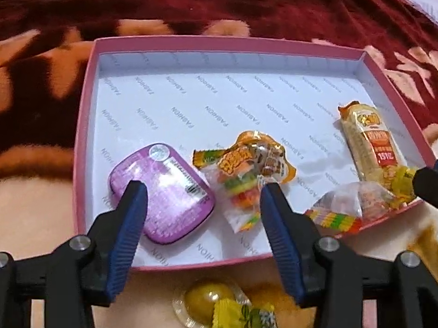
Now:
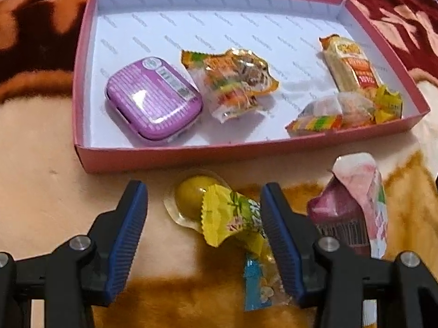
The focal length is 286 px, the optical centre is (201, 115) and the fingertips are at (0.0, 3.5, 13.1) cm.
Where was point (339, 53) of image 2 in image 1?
[359, 126]
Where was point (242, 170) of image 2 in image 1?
[254, 269]
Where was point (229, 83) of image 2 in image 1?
[244, 182]
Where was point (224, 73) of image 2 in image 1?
[239, 173]
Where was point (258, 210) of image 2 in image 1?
[269, 319]
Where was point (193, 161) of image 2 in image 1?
[204, 268]
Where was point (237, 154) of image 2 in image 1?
[250, 259]
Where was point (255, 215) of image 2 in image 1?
[265, 326]
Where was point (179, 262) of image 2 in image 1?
out of view
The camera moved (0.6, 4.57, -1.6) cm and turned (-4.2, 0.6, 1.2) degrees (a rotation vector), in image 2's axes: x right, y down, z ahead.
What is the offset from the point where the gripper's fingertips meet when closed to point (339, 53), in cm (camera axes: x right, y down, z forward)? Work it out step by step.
Same point in image 1: (359, 126)
Lens distortion: too large to triangulate
Depth ≈ 22.7 cm
Right of the camera ≈ 12.2 cm
Down from the camera ≈ -5.4 cm
From the fingertips = (right, down, depth) − fingertips = (12.2, -5.4, 22.7) − (0.0, 3.5, 13.1) = (12.2, -8.9, 9.6) cm
Between the fingers? no
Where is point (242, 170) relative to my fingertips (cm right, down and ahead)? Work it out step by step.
Same point in image 1: (254, 269)
Lens distortion: too large to triangulate
Depth ≈ 17.5 cm
Right of the camera = (x − centre x) × depth / focal length = (242 − 201) × 17.5 / 286 = 2.5 cm
Down from the camera = (y − centre y) × depth / focal length = (170 − 115) × 17.5 / 286 = 3.4 cm
From the fingertips = (right, down, depth) − fingertips = (2.5, 3.4, 17.5) − (0.0, 3.5, 13.1) = (2.5, -0.1, 4.4) cm
Between the fingers? no
